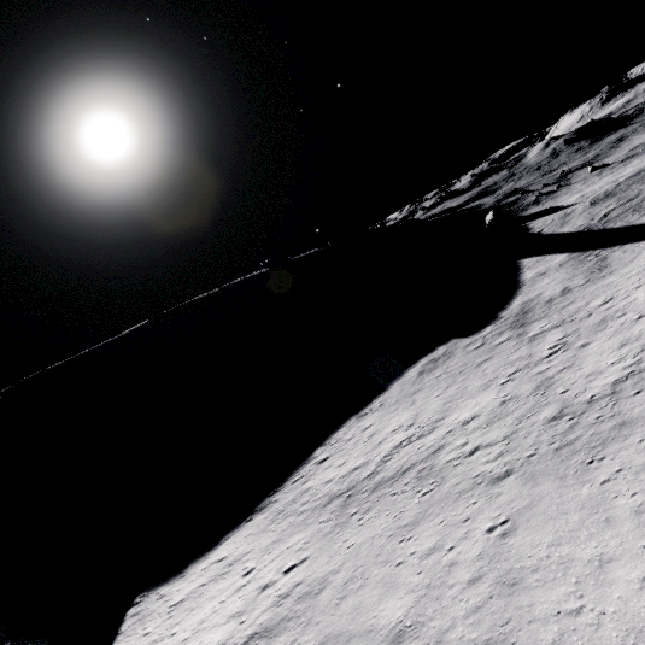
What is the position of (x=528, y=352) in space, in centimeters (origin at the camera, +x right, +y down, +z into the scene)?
(1287, 191, 2397)

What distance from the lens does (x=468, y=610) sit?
10152 millimetres

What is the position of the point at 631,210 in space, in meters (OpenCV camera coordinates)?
(30.82, -11.15, 38.17)

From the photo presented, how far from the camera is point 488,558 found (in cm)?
1130

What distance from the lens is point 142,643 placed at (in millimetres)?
19025

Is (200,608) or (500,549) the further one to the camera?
(200,608)

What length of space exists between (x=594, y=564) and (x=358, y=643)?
22.3 feet

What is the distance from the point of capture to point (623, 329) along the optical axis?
2026 cm

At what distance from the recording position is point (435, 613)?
35.0ft

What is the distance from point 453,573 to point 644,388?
403 inches

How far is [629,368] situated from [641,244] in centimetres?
2049

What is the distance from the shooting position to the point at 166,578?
24080 millimetres

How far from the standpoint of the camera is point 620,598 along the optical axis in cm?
837

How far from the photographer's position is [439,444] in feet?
64.0

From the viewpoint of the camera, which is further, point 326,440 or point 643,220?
point 643,220

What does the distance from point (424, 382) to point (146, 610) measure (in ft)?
72.7

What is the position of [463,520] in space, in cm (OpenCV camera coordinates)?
(492, 690, 1344)

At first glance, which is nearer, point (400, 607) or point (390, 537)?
point (400, 607)

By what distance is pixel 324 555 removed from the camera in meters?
16.6

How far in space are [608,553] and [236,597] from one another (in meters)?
15.5

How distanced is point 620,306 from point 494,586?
20.3 m

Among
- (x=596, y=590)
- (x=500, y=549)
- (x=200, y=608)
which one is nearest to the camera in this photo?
(x=596, y=590)

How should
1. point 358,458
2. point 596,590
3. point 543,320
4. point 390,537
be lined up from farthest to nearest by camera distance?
point 543,320 → point 358,458 → point 390,537 → point 596,590
